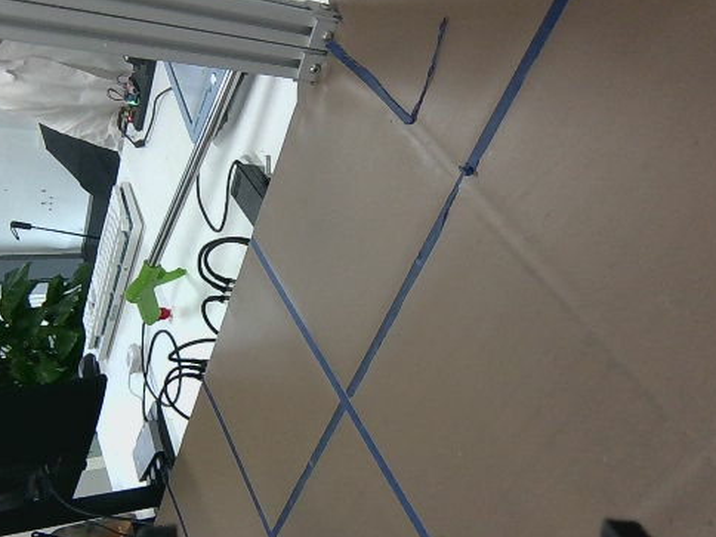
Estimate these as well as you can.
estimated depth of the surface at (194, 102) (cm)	100.1
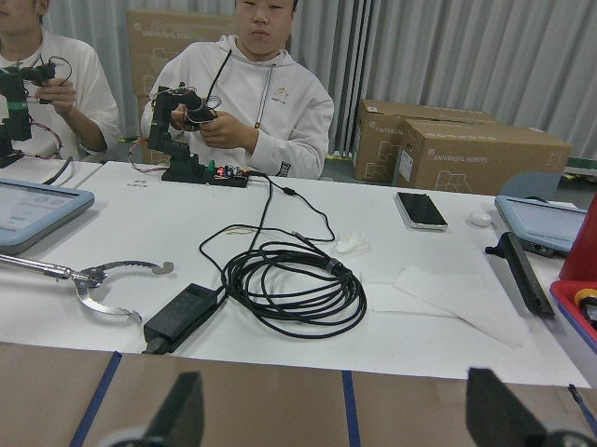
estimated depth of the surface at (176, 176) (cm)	100.8
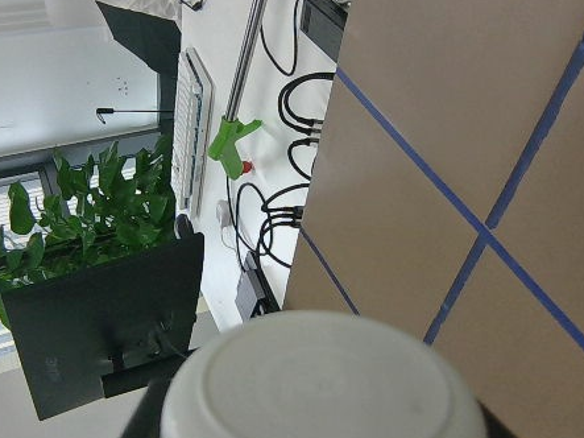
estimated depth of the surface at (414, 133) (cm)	53.7
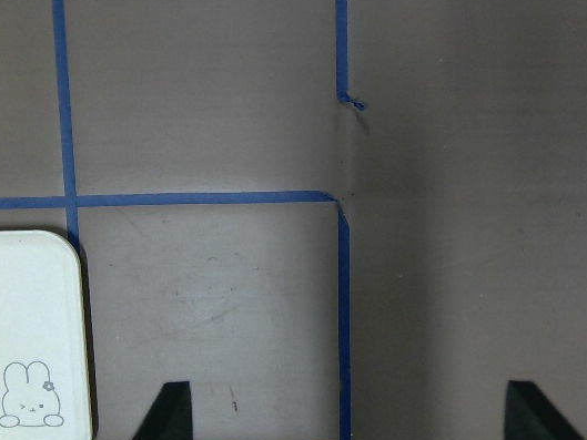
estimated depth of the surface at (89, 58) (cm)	44.2
